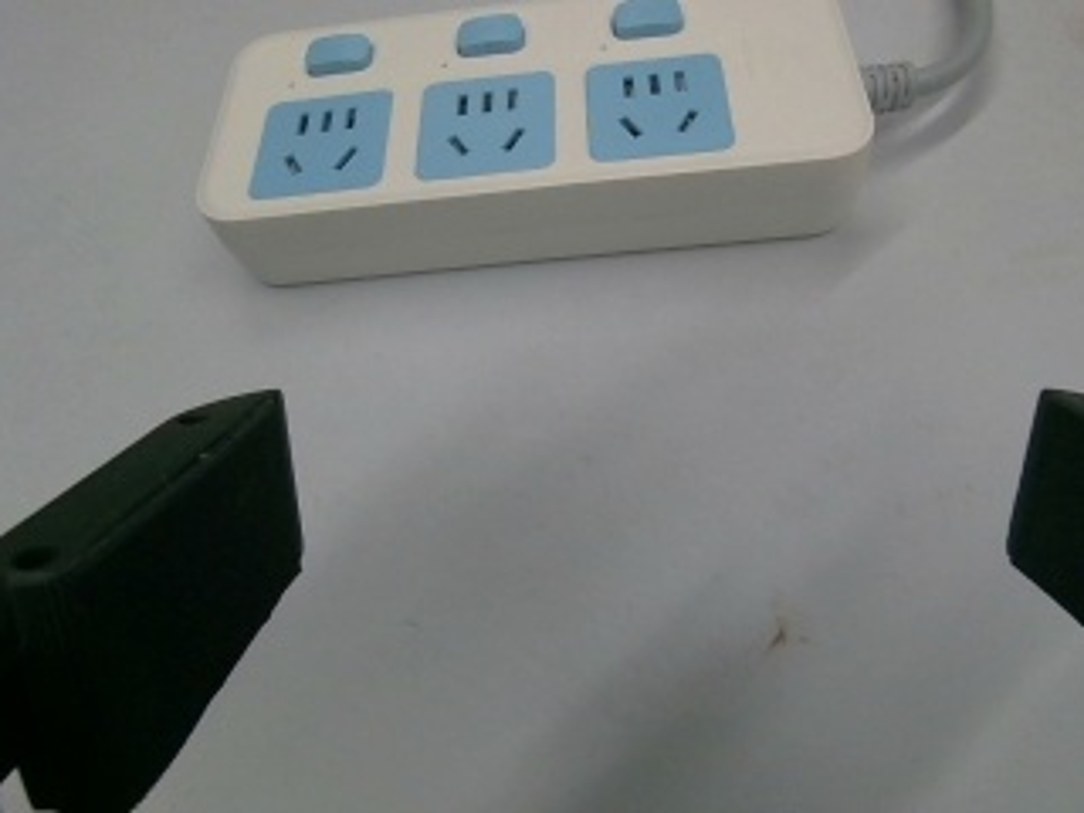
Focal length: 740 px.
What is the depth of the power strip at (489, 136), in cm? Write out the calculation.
Physical size ≈ 16.2 cm
Edges: (208, 163), (866, 100)
Size in pixels = √((866 - 208)² + (163 - 100)²) = 661 px
Distance = focal length · physical size / size in pixels = 740 · 16.2 / 661 = 18.1 cm
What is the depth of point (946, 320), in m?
0.177
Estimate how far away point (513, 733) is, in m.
0.146
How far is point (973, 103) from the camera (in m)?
0.207
